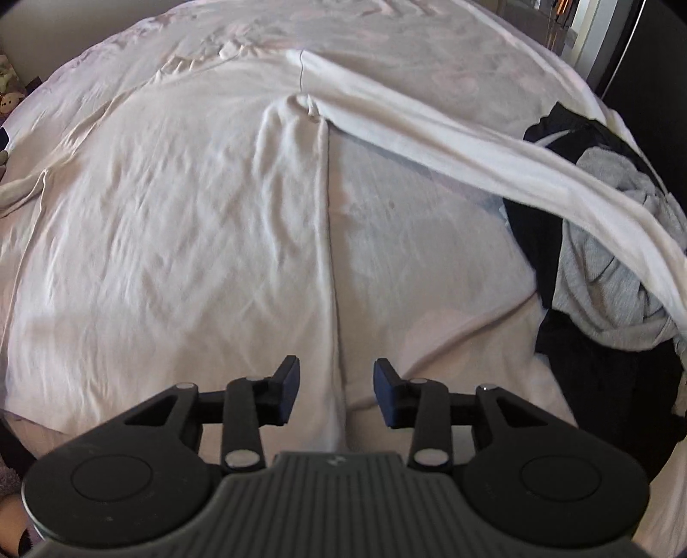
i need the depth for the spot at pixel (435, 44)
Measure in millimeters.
408 millimeters.
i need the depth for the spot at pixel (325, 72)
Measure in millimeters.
360 millimeters.
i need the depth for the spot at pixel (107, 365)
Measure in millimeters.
234 millimeters.
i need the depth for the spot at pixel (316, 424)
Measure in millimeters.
213 millimeters.
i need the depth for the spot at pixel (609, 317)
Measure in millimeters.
208 millimeters.
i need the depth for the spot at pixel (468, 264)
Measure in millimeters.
255 millimeters.
